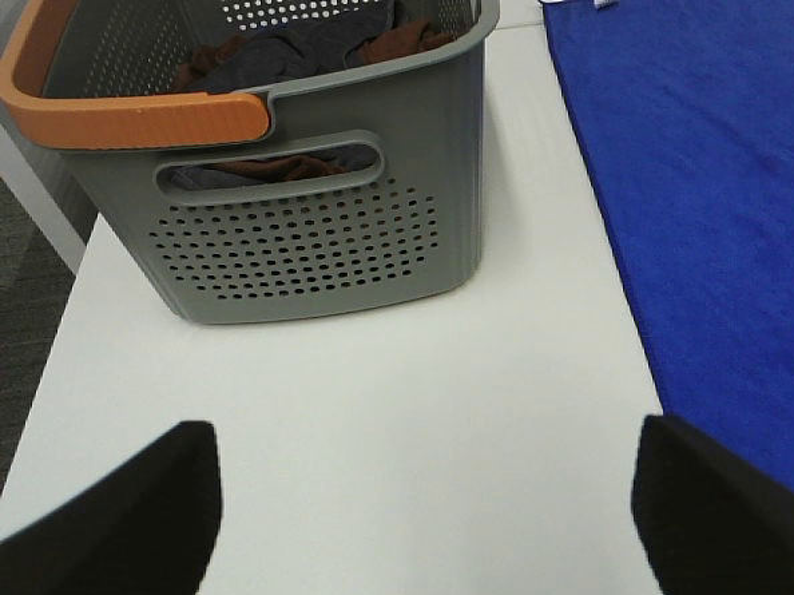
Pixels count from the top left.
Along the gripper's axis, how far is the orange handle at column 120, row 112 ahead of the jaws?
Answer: Approx. 0.22 m
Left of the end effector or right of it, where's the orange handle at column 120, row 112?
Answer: Left
